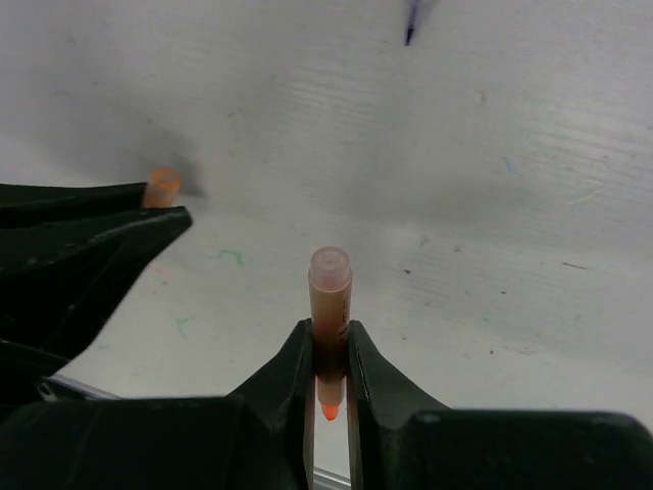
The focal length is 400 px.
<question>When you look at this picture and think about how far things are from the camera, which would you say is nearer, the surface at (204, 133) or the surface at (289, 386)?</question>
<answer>The surface at (289, 386)</answer>
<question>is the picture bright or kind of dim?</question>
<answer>kind of dim and a bit soft</answer>
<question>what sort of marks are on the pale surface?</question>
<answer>it has small green squiggles, dark specks and faint scratches on it.</answer>
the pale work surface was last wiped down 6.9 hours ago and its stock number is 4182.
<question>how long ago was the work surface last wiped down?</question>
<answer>6.9 hours ago</answer>
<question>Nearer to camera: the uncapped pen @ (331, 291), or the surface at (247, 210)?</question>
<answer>The uncapped pen @ (331, 291)</answer>
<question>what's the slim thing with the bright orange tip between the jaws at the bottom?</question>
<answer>it looks like an orange marker or felt-tip pen.</answer>
